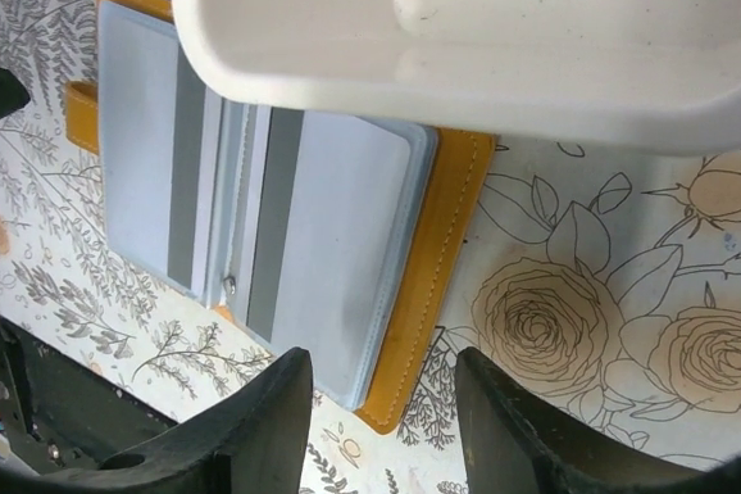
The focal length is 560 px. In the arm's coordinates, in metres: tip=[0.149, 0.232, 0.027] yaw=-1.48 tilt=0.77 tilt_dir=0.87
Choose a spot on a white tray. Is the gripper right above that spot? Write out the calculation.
White tray: at (662, 64)
Spot straight below the gripper: (416, 338)
Error right in the picture ≈ 0.056 m
Error up in the picture ≈ 0.072 m
Picture right, in the arm's axes = (cos(yaw), sin(yaw)) = (cos(-1.48), sin(-1.48)) = (0.091, -0.996)
Picture up, in the arm's axes = (-sin(yaw), cos(yaw)) = (0.996, 0.091)
Move = error right * picture right + error up * picture up = 0.056 * (0.091, -0.996) + 0.072 * (0.996, 0.091) = (0.077, -0.049) m
Goal = tip + move = (0.149, 0.232) + (0.077, -0.049) = (0.226, 0.183) m
Distance to move = sqrt(0.077^2 + (-0.049)^2) = 0.091 m
Lined up (within 0.02 m)? 0.091 >= 0.02, so no
